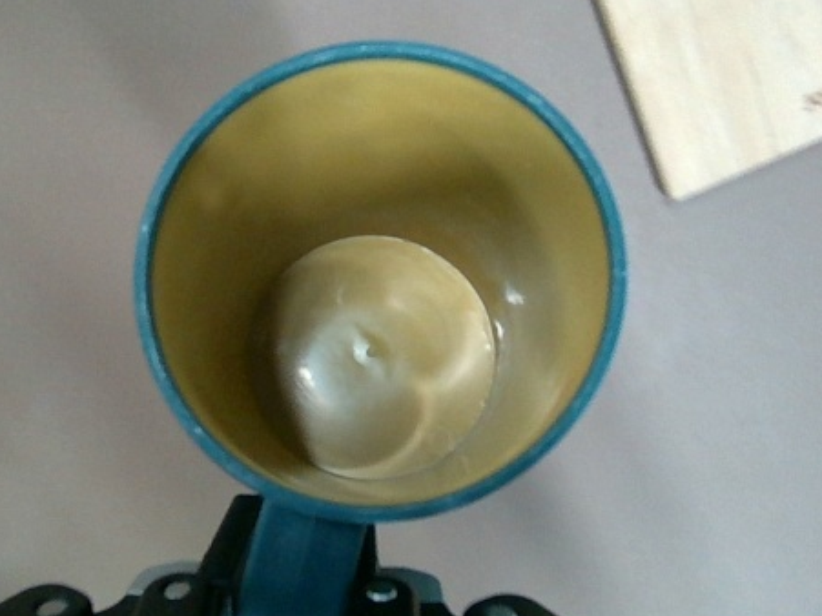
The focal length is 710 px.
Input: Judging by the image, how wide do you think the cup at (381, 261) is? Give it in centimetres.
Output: 8.3 cm
